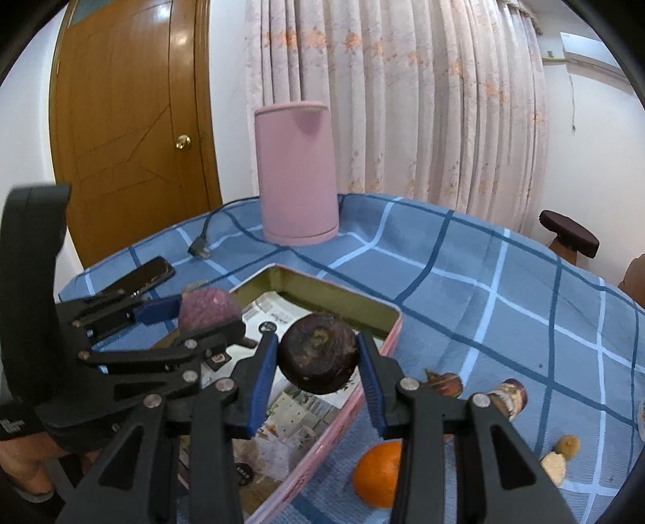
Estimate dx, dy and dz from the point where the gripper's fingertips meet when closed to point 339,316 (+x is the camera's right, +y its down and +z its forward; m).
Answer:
(0.023, 0.005, 0.118)

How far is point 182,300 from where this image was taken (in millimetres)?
153

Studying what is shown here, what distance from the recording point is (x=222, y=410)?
2.58 inches

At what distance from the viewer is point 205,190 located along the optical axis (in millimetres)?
979

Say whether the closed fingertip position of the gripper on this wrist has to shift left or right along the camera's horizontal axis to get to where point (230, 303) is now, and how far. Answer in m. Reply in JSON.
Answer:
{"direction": "left", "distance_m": 0.059}

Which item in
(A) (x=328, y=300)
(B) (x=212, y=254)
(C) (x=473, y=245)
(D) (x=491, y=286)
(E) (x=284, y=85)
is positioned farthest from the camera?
(E) (x=284, y=85)

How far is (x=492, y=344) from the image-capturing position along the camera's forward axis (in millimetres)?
201

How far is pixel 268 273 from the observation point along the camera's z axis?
0.866 feet

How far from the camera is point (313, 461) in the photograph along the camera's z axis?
0.344 feet

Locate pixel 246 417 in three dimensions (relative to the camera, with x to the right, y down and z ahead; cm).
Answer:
(-2.1, 4.4, 6.6)

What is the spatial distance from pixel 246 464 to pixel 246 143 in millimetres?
1068

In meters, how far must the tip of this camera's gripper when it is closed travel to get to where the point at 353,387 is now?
0.083

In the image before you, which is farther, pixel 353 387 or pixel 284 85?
pixel 284 85

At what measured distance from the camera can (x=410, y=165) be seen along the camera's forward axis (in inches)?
43.06

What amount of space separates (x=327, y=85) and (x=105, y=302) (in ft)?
3.412

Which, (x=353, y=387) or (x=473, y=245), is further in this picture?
(x=473, y=245)

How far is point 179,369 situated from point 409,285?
27.5cm

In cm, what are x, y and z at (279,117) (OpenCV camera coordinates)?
(-4.9, -22.4, 29.3)

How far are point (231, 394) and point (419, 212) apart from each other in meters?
0.394

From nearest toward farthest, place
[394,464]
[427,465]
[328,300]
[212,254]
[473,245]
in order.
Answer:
[427,465], [394,464], [328,300], [473,245], [212,254]

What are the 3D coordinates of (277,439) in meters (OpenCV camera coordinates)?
(-0.027, 0.118, 0.149)

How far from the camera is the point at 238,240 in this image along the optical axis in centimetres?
41.6

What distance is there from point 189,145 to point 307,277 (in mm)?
972

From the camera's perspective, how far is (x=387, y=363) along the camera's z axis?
9.1 cm

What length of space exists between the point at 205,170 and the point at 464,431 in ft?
3.740

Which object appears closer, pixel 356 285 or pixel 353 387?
pixel 353 387

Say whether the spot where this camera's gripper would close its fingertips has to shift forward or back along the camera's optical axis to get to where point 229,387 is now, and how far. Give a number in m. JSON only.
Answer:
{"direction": "back", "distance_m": 0.054}
